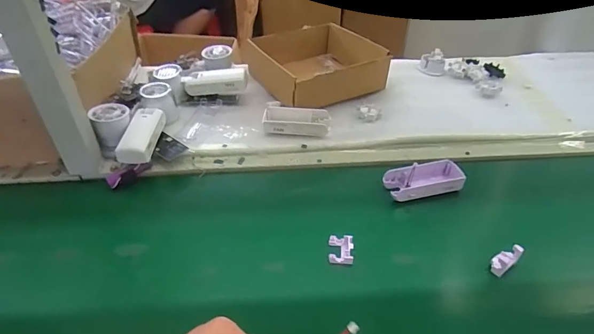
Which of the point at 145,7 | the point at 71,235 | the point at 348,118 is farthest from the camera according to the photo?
the point at 145,7

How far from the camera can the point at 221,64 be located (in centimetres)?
80.0

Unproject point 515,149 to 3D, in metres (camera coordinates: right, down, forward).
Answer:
(0.353, -0.029, 0.661)

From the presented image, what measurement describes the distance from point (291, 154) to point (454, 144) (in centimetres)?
26.5

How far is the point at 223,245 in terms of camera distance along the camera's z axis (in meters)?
0.537

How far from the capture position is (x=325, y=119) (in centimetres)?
67.9

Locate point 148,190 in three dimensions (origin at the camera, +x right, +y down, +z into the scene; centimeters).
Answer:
(-21.7, 3.4, 59.9)

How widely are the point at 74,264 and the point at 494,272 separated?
50.8cm

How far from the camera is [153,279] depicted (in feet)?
1.641

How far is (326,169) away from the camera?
2.005 feet

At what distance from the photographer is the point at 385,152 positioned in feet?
2.113

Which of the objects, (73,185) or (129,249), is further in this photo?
(73,185)

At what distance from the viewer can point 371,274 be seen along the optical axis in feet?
1.593

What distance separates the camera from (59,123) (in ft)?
1.796

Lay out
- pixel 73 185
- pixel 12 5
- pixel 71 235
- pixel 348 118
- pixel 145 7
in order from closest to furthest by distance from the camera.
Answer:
1. pixel 12 5
2. pixel 71 235
3. pixel 73 185
4. pixel 348 118
5. pixel 145 7

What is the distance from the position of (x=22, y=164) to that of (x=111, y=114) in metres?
0.161

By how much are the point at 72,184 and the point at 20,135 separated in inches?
4.14

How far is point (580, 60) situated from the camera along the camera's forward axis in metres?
0.892

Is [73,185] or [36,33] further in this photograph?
[73,185]

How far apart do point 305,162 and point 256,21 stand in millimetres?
1342

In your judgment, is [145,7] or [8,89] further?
[145,7]

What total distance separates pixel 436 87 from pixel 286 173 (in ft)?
1.194

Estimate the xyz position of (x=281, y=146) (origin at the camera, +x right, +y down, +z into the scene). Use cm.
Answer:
(-2.5, -3.3, 64.7)
